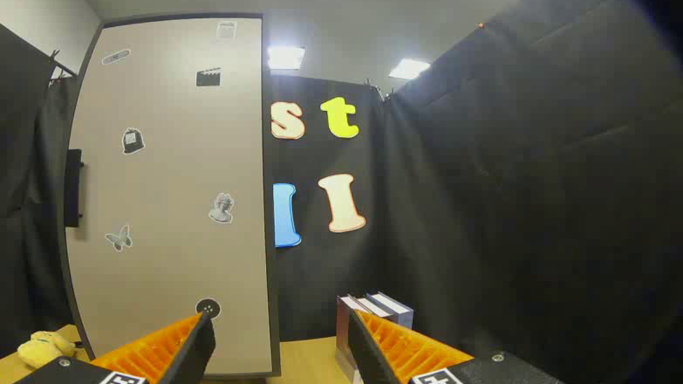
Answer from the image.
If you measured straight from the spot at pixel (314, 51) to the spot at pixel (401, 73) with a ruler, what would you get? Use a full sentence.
The distance separating the spot at pixel (314, 51) and the spot at pixel (401, 73) is roughly 1.06 meters.
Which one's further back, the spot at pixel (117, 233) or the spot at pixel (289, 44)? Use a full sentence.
Comparing the spot at pixel (117, 233) with the spot at pixel (289, 44), the object at greater depth is the spot at pixel (289, 44).
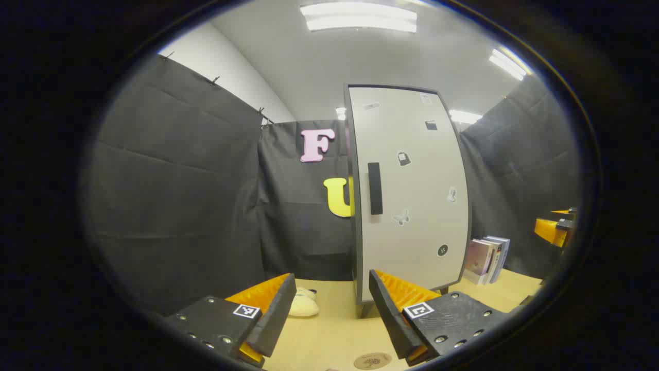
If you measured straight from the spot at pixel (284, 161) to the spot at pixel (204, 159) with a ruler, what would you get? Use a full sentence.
The distance separating the spot at pixel (284, 161) and the spot at pixel (204, 159) is roughly 0.67 meters.
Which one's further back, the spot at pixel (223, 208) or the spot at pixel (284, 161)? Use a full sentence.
Comparing the spot at pixel (223, 208) with the spot at pixel (284, 161), the object at greater depth is the spot at pixel (284, 161).
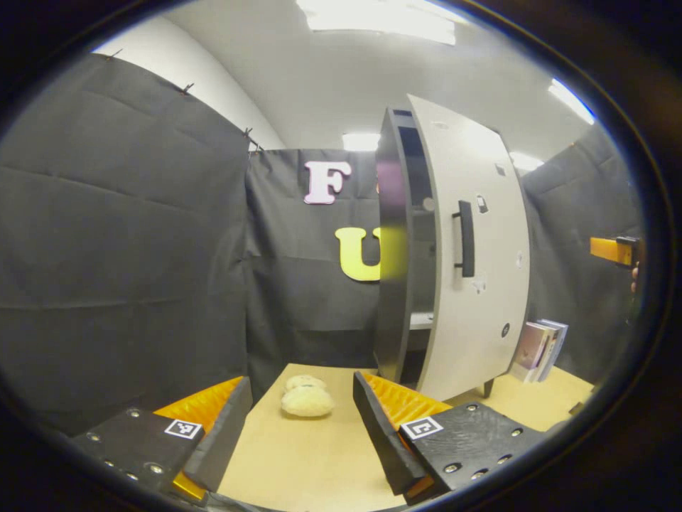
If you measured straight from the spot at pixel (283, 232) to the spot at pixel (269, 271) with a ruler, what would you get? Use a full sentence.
The distance separating the spot at pixel (283, 232) and the spot at pixel (269, 271) is roughly 0.20 meters.
